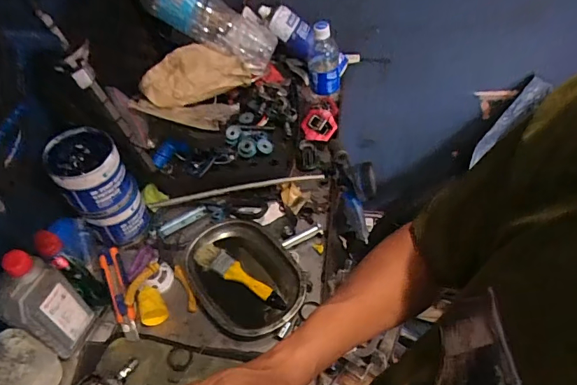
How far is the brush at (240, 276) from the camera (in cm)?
69.3
